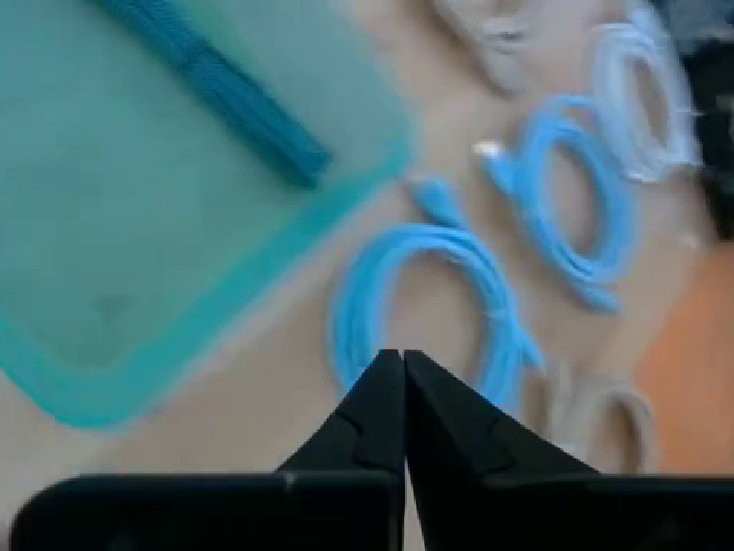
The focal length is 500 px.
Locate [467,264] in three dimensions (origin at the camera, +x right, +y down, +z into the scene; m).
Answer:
(0.063, -0.007, 0.318)

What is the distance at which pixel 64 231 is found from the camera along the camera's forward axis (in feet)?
0.68

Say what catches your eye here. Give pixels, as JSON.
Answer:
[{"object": "cable", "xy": [228, 83]}]

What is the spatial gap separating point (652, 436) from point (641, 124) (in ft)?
0.89

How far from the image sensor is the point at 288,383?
25.9 centimetres

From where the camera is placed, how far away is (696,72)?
0.50 m

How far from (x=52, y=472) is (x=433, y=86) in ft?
0.99

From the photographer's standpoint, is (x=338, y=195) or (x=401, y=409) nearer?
(x=401, y=409)

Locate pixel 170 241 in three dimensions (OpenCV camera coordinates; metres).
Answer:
(-0.093, -0.016, 0.231)

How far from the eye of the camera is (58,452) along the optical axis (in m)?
0.20

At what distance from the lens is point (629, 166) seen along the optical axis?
0.43 m

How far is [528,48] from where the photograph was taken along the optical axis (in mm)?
387

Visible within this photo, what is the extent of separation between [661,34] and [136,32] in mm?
482

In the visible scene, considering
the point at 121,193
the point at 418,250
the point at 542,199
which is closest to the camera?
the point at 121,193

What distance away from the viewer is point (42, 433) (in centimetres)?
19.8

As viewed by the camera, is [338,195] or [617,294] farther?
[617,294]

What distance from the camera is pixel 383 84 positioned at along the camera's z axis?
0.31 m

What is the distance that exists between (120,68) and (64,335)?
0.12 meters
